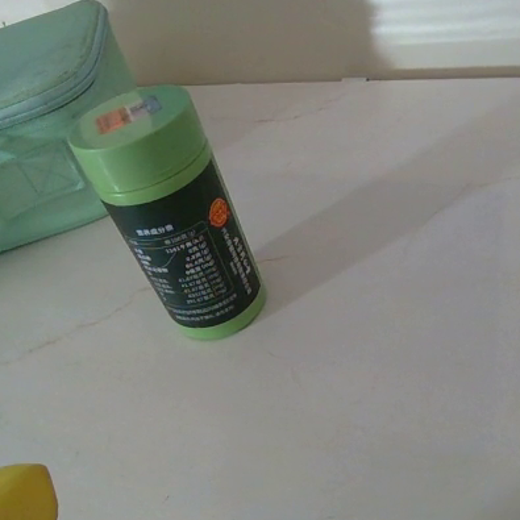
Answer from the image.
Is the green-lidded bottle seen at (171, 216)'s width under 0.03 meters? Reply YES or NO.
NO

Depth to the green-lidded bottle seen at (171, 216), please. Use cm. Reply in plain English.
The green-lidded bottle seen at (171, 216) appears at a camera distance of 20.4 centimeters.

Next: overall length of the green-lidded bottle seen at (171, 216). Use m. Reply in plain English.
The actual length of the green-lidded bottle seen at (171, 216) is close to 0.114 meters.

